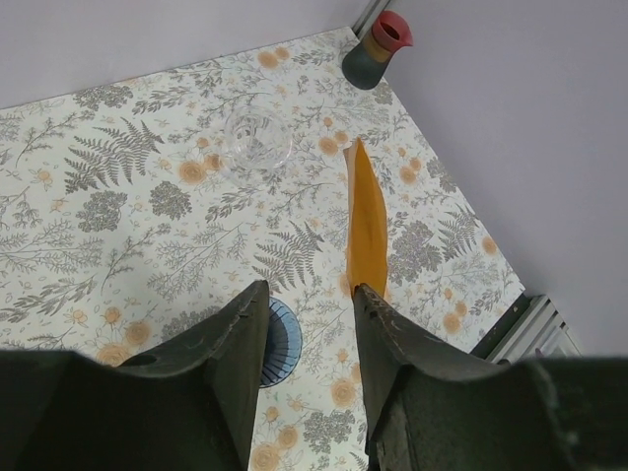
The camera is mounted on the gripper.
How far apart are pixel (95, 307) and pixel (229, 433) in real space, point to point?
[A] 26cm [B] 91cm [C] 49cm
C

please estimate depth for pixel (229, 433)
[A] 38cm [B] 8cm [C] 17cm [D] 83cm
B

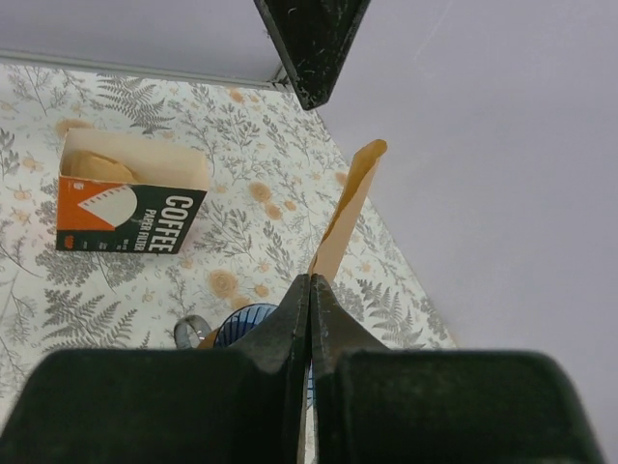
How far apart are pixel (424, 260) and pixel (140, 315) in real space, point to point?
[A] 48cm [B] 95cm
A

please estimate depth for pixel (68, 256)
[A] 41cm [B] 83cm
A

